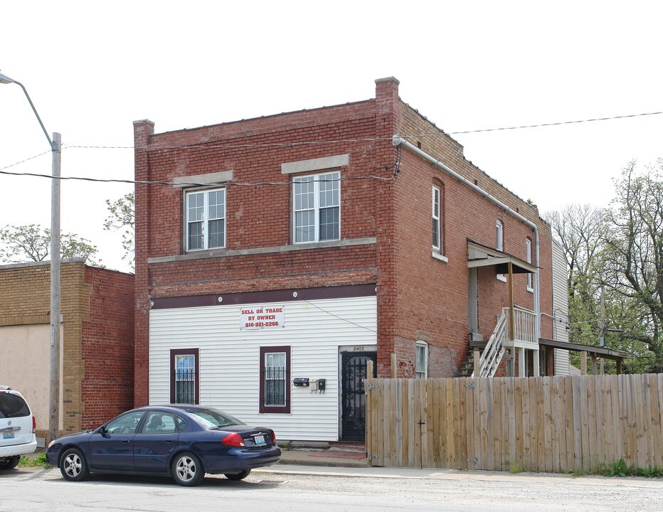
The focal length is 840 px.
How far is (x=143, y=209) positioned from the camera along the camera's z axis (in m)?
21.6

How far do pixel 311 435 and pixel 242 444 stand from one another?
5.33m

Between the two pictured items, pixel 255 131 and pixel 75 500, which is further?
pixel 255 131

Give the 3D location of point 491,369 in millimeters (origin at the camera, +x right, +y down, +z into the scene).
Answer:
(3925, 2776, 20516)

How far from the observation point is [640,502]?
37.9ft

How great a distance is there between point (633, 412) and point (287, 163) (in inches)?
375

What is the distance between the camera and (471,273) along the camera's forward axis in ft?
76.4

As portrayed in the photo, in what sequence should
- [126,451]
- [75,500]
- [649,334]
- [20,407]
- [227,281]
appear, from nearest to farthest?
[75,500] < [126,451] < [20,407] < [227,281] < [649,334]

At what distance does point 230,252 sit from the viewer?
2022cm

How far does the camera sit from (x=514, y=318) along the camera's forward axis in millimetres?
22484

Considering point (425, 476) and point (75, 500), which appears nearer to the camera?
point (75, 500)

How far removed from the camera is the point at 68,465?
15.1 m

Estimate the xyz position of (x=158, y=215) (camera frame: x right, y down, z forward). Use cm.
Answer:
(-443, -103, 2142)

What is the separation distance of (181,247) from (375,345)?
5901 millimetres

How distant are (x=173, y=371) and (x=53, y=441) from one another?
211 inches

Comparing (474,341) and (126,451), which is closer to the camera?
(126,451)

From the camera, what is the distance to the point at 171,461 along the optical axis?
13.9 meters

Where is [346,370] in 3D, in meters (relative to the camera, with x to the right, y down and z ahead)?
(0.34, 2.56, 18.77)

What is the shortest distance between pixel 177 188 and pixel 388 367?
7.32m

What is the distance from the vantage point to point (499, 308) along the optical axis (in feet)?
82.2

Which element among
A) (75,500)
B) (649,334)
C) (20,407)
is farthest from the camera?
(649,334)

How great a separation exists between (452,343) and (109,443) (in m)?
9.94

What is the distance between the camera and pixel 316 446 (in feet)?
61.3
